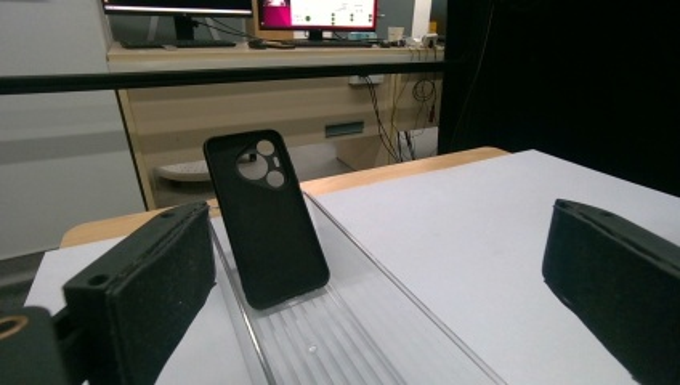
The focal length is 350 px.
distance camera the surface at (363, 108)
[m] 1.678 m, roughly.
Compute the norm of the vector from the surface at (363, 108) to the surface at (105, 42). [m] The distance is about 1.040 m.
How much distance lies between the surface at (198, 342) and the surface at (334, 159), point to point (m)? roughly 2.092 m
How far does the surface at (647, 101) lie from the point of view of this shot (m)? Close to 0.969 m.
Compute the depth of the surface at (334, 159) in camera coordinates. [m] Looks like 2.336 m.
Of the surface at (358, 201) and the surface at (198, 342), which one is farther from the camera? Looks like the surface at (358, 201).
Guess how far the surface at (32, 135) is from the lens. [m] I'd say 1.111 m.
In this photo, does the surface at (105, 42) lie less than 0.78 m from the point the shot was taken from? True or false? false
